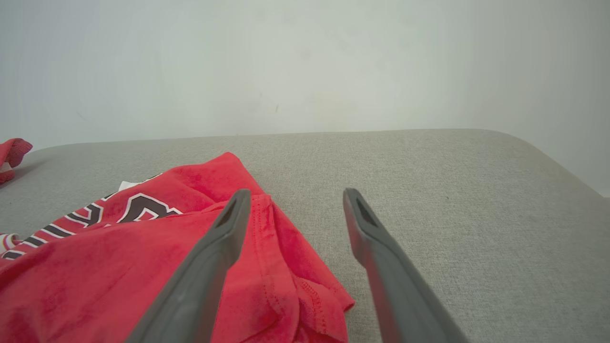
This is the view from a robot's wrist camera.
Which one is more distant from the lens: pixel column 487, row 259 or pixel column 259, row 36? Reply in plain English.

Pixel column 259, row 36 is further away.

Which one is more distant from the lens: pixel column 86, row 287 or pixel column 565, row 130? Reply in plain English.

Pixel column 565, row 130 is further away.

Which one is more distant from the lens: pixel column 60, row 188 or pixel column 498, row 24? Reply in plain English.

Pixel column 498, row 24 is further away.

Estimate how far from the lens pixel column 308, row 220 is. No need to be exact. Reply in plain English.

It's roughly 219 millimetres from the lens.

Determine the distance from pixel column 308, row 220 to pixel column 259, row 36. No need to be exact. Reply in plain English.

Roughly 417 millimetres.

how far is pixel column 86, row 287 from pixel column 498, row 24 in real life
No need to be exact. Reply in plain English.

I'd say 660 millimetres.

